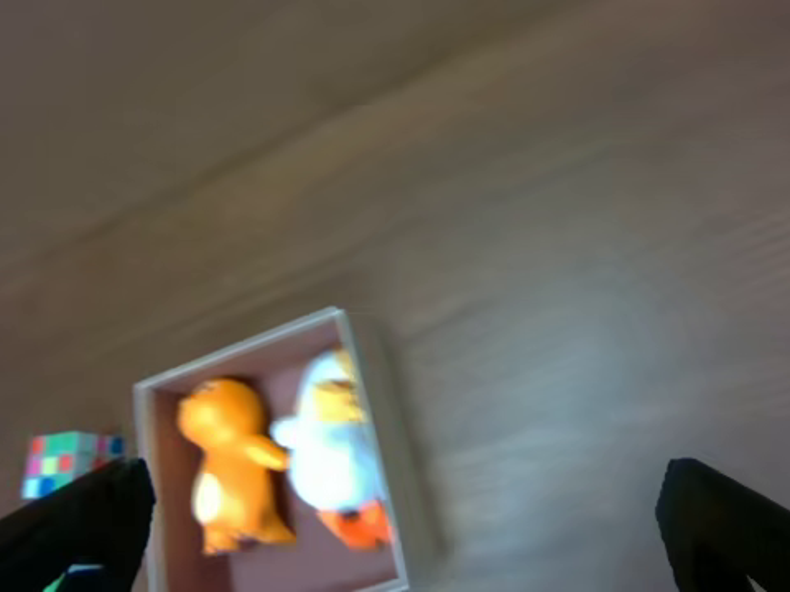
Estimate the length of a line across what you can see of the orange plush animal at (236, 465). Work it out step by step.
Physical span ≈ 13.0 cm
Edges: (222, 380), (249, 539)
Apparent span = sqrt((249 - 222)^2 + (539 - 380)^2) = 161 px
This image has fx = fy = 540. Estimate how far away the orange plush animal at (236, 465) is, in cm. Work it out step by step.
Depth = focal length * physical span / apparent span = 540 * 13.0 / 161 = 43.6 cm
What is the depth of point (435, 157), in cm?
51.7
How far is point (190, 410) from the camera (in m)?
0.451
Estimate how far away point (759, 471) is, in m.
0.359
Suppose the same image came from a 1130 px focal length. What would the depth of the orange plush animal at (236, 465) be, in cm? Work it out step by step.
Depth = focal length * physical span / apparent span = 1130 * 13.0 / 161 = 91.2 cm
